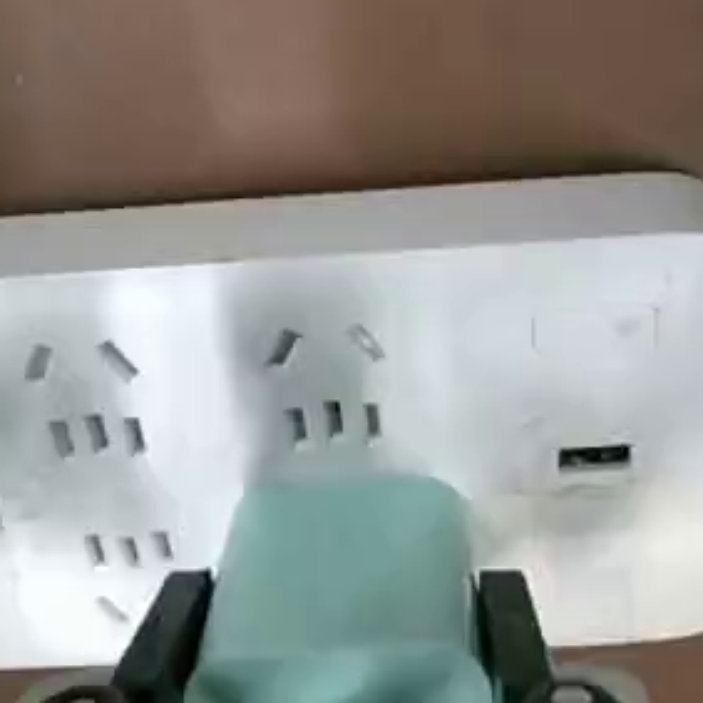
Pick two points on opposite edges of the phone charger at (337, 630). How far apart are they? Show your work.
True size ≈ 3.7 cm
Endpoints: (204, 630), (475, 630)
Size in the image = 475 - 204 = 271 px
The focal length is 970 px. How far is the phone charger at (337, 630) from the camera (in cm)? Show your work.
Distance from the camera = focal length · true size / size in the image = 970 · 3.7 / 271 = 13.2 cm
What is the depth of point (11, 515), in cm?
17.3
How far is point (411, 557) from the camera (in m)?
0.143
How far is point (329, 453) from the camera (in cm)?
16.6
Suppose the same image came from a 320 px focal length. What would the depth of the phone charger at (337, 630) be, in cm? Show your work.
Distance from the camera = focal length · true size / size in the image = 320 · 3.7 / 271 = 4.4 cm
